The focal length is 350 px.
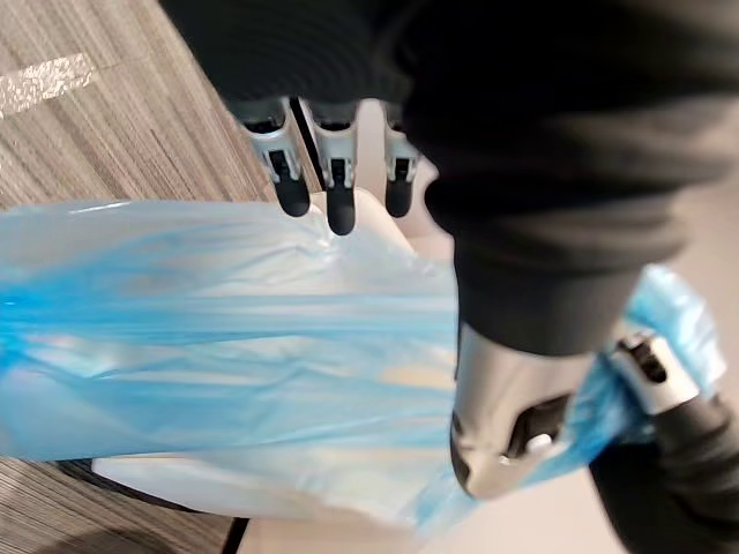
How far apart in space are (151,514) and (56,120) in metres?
0.818

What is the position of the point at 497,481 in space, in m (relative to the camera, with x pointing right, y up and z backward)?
(0.027, -0.045, -0.081)

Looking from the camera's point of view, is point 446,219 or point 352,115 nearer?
point 446,219

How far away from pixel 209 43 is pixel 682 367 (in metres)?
0.185

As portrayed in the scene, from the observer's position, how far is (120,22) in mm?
787

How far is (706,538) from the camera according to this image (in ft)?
0.433

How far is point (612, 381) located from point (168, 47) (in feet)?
3.975

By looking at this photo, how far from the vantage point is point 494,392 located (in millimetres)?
66

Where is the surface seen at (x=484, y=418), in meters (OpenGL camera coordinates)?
(0.021, -0.027, -0.071)

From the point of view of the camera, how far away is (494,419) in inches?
2.76

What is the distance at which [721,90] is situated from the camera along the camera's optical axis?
0.132 ft

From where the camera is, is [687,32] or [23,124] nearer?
[687,32]

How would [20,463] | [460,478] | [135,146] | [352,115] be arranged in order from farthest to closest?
[135,146] → [20,463] → [352,115] → [460,478]

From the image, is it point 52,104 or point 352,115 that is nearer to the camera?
point 352,115

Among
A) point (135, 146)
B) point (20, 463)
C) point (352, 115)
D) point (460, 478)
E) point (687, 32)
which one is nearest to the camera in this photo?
point (687, 32)

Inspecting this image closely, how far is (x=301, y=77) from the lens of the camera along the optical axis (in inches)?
2.58

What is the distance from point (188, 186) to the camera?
953 mm

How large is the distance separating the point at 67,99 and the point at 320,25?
90.6 cm

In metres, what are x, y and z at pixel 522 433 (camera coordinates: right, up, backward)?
(0.029, -0.030, -0.071)

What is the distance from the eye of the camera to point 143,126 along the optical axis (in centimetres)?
82.9

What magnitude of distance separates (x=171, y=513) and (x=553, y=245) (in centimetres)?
105.3

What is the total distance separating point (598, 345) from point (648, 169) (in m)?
0.029

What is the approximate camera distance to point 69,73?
672 millimetres
